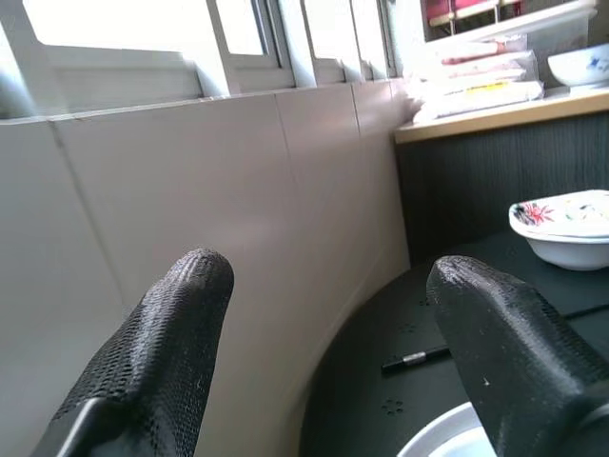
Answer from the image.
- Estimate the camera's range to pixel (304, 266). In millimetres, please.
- 371 mm.
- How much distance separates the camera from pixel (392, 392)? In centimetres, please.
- 31.5 cm.
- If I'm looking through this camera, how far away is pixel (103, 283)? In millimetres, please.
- 191 mm.
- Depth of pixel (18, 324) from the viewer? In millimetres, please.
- 158 mm.
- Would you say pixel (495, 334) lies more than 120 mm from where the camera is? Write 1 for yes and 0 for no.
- 0
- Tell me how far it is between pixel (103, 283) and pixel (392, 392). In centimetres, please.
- 23.8 cm.
